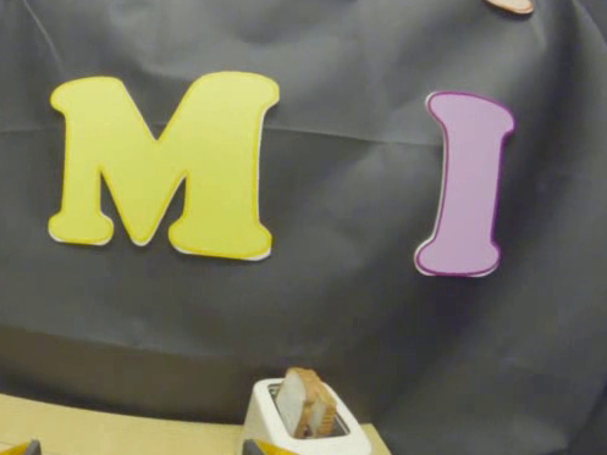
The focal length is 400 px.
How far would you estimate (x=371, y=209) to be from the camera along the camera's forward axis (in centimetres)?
59.3

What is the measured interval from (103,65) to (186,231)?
354mm

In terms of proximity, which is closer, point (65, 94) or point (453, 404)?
point (65, 94)

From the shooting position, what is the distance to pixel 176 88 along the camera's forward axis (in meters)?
0.576

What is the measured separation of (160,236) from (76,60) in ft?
1.279

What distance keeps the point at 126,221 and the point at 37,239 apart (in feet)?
0.557

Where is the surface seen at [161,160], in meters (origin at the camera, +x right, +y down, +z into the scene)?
(-0.201, -0.118, 0.568)

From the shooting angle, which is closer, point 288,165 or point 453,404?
point 288,165

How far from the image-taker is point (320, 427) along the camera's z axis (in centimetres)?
45.9

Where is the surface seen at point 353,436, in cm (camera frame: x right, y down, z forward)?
(8.7, 28.5, 45.2)

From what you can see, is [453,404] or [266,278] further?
[453,404]

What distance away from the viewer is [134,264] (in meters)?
0.569

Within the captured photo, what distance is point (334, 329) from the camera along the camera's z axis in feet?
2.002

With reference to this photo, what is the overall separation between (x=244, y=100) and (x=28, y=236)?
435 mm

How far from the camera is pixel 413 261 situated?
0.604 metres

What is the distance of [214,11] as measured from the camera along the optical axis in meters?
0.599

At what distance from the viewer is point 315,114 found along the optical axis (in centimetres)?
59.4

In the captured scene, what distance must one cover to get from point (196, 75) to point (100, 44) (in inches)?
7.43

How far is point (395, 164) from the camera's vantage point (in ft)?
1.957

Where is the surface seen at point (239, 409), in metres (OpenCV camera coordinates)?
(-0.091, 0.348, 0.621)

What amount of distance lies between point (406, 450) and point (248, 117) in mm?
729
